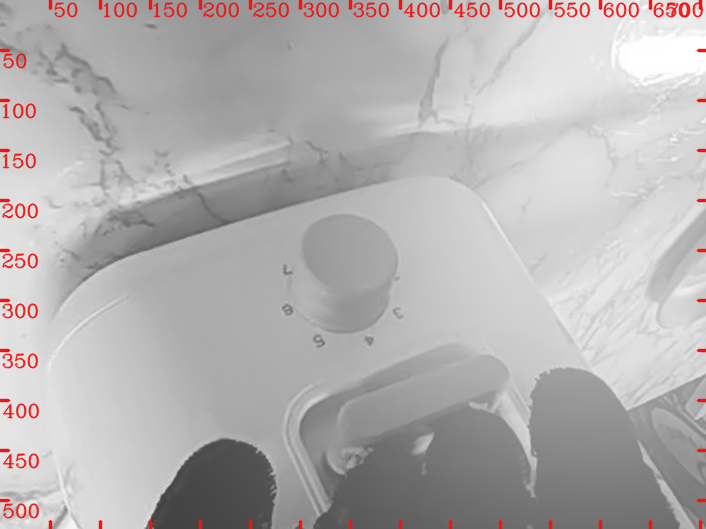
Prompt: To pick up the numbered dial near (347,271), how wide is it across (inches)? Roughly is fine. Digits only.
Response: 1

